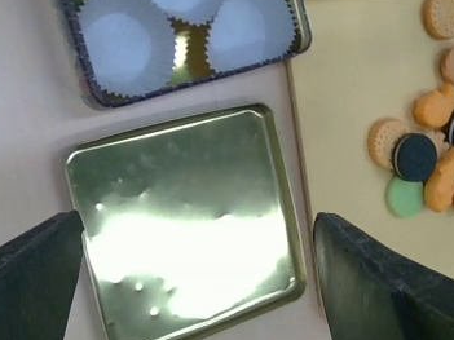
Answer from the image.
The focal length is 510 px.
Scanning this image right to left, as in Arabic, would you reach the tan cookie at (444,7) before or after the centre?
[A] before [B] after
A
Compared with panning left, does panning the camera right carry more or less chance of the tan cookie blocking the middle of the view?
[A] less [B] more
B
